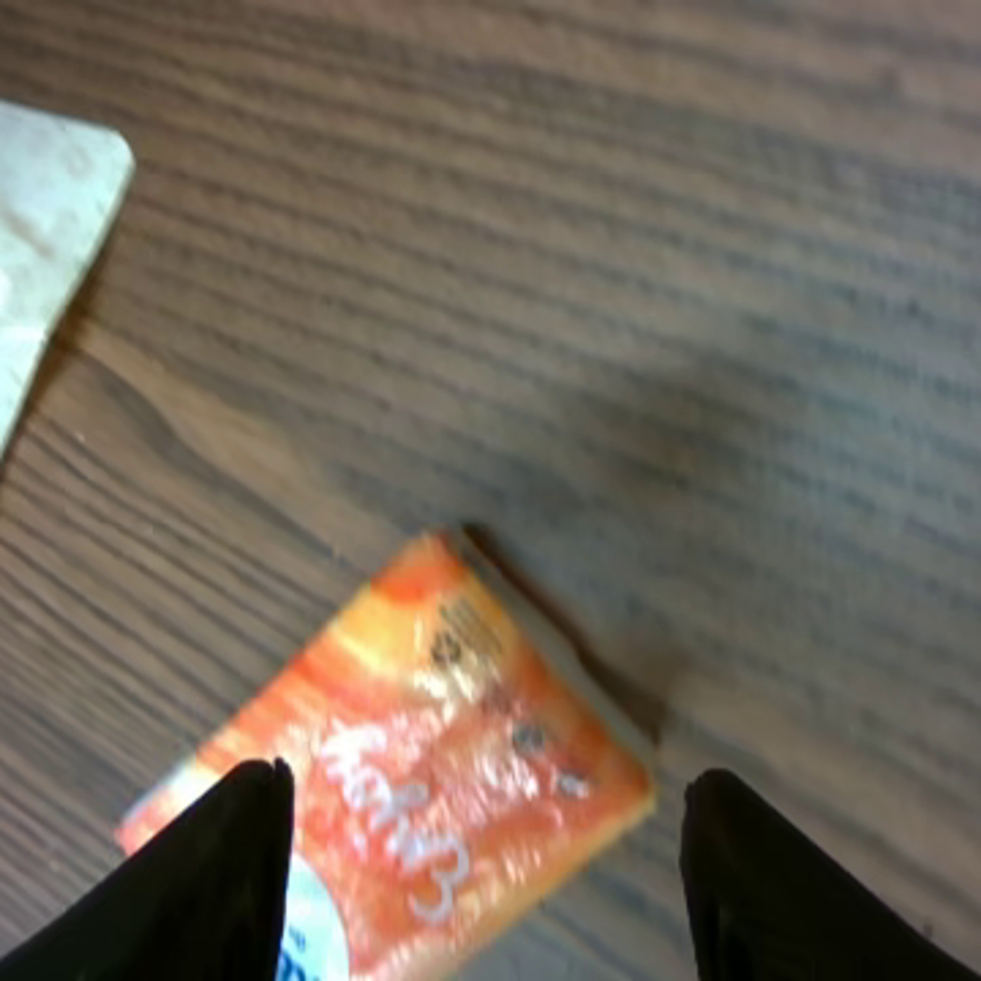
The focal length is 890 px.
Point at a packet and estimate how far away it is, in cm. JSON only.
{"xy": [461, 750], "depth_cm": 12.5}
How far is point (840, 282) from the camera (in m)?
0.145
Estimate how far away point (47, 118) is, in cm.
17.3
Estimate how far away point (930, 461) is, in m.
0.142
